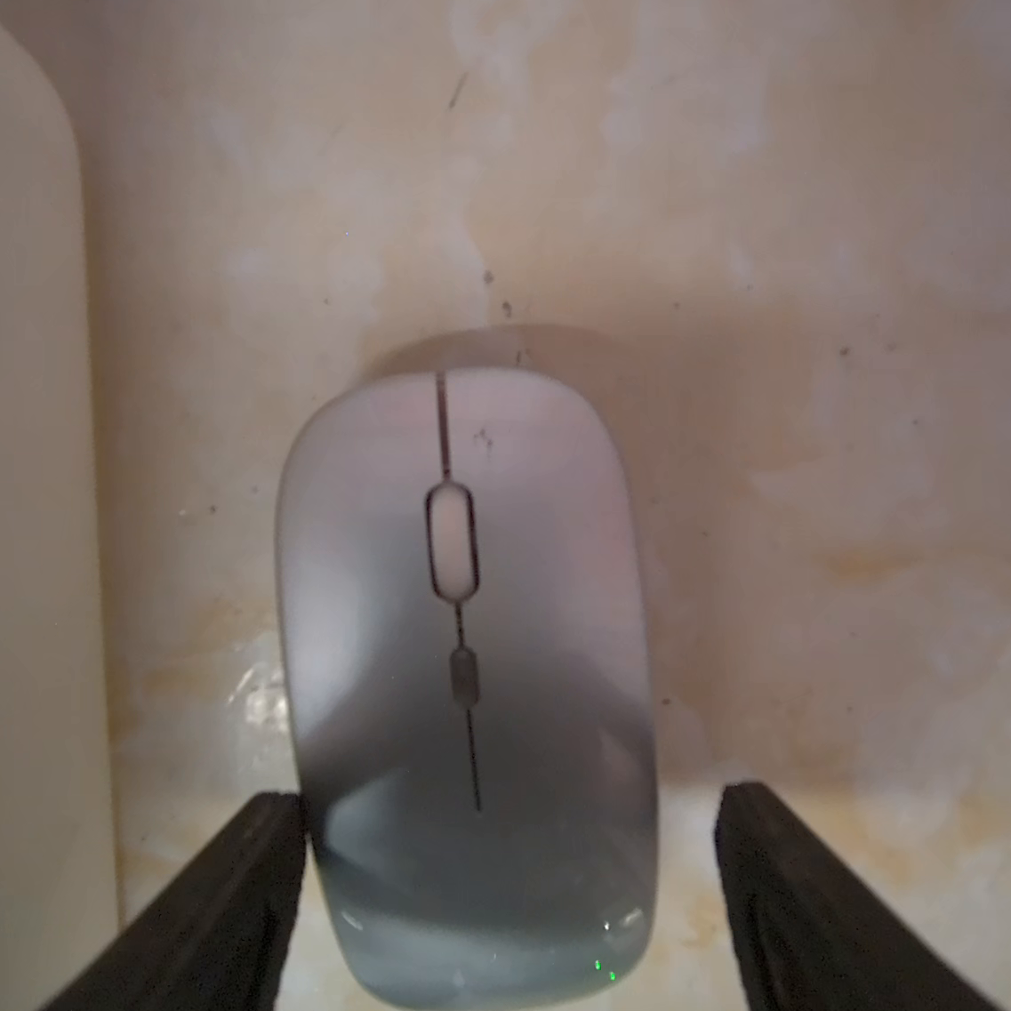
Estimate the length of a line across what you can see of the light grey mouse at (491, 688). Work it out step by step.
Physical size ≈ 5.2 cm
Edges: (290, 706), (647, 675)
Size in the image = √((647 - 290)² + (706 - 675)²) = 358 px
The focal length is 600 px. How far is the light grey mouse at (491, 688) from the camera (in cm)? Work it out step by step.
Depth = focal length × physical size / size in the image = 600 × 5.2 / 358 = 8.7 cm
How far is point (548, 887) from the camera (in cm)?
8.7
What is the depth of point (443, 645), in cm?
8.4
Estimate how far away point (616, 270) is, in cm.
10.2
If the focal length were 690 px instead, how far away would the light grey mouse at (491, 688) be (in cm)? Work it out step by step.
Depth = focal length × physical size / size in the image = 690 × 5.2 / 358 = 10.0 cm
